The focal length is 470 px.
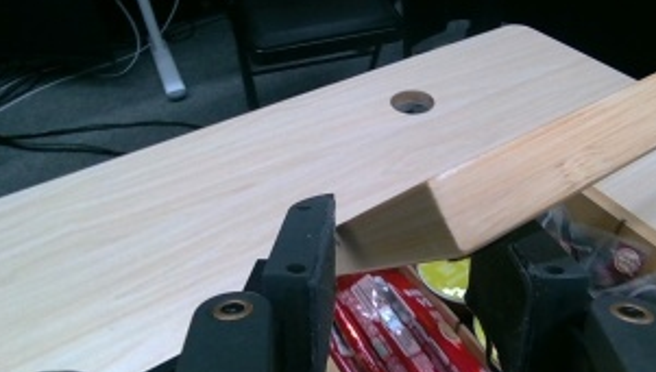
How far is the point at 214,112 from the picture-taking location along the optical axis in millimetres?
1710

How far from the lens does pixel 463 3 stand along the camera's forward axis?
1709 millimetres

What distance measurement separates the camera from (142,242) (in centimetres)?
41.1

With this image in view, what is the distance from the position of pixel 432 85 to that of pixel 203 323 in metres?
0.534

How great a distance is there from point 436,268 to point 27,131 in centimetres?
181.1

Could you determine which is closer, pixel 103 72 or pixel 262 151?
pixel 262 151

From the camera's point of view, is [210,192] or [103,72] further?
[103,72]

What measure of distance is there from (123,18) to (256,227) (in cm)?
188.9

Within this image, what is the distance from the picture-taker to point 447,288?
10.26 inches

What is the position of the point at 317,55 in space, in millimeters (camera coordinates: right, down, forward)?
(-24, -324, 1201)

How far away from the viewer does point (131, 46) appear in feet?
6.769

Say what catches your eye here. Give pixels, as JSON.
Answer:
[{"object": "lid", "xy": [613, 135]}]

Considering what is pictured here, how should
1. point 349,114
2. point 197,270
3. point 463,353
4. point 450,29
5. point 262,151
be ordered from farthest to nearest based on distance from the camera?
point 450,29
point 349,114
point 262,151
point 197,270
point 463,353

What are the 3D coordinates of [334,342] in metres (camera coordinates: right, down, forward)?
(0.004, 0.087, 0.256)

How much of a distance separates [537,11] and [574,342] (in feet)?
4.819

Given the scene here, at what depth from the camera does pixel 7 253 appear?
414 mm

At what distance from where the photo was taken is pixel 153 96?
1812mm

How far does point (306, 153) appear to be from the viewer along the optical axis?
486 mm
